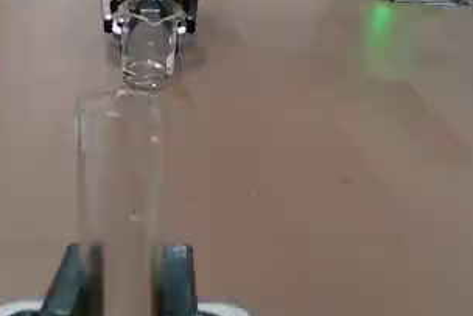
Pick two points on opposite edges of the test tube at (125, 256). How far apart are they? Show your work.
Real size ≈ 1.6 cm
Endpoints: (83, 256), (153, 256)
Size in the image = 153 − 83 = 70 px
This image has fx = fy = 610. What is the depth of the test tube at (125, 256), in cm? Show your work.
Depth = focal length × real size ÷ size in the image = 610 × 1.6 ÷ 70 = 13.9 cm
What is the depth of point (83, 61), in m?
0.836
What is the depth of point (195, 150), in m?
0.672
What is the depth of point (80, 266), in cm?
13.5
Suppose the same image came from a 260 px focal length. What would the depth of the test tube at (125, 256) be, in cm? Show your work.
Depth = focal length × real size ÷ size in the image = 260 × 1.6 ÷ 70 = 5.9 cm
